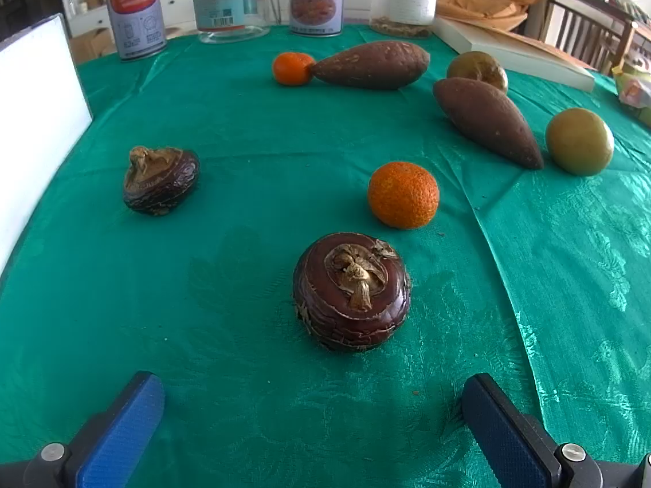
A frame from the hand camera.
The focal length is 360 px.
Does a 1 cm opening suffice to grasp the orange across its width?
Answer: No.
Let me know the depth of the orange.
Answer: It's 14.2 cm away.
